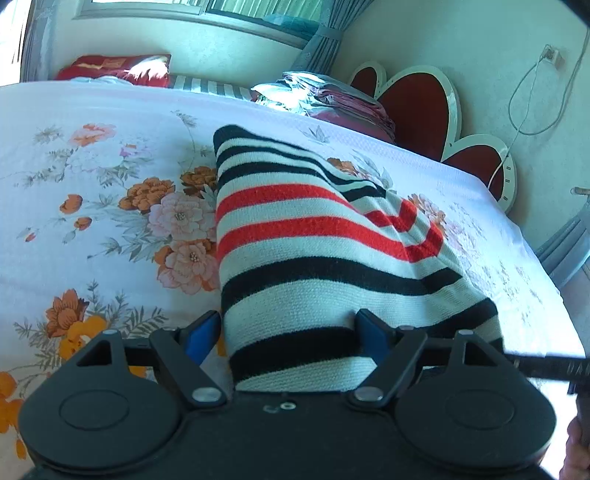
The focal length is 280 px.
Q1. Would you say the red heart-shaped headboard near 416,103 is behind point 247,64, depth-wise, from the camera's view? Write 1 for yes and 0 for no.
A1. 0

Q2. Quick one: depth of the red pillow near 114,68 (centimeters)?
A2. Roughly 96.6 centimeters.

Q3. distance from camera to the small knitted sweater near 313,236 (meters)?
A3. 0.162 meters.

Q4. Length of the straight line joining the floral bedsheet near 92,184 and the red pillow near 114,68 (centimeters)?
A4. Close to 137.5 centimeters.

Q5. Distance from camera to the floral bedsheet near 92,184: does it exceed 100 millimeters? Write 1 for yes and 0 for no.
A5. 1

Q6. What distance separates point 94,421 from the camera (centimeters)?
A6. Roughly 4.1 centimeters.

